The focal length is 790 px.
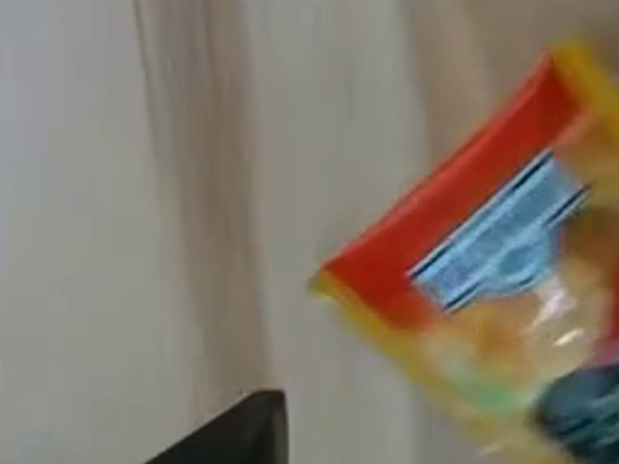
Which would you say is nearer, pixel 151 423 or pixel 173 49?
pixel 173 49

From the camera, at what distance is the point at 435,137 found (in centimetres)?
14.0

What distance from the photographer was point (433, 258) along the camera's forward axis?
0.466 ft

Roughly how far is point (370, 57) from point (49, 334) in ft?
0.27

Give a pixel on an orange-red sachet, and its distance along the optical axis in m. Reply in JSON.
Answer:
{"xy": [574, 273], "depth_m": 0.139}

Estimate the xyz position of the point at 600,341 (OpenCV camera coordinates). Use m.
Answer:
(0.055, 0.020, 0.142)

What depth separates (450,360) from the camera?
0.15 meters

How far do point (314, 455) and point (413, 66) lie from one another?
8.0cm

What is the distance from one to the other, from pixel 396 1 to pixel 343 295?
53mm

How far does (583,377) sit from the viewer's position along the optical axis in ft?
0.47

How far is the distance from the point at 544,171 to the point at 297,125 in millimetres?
44

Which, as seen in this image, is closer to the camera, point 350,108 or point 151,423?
point 350,108

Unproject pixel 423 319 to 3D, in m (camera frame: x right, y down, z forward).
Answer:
(0.022, 0.016, 0.146)

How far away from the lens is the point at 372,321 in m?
0.15

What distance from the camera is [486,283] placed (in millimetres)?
142

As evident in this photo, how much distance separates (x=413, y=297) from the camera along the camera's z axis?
145 millimetres

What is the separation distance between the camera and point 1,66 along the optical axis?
0.15 meters
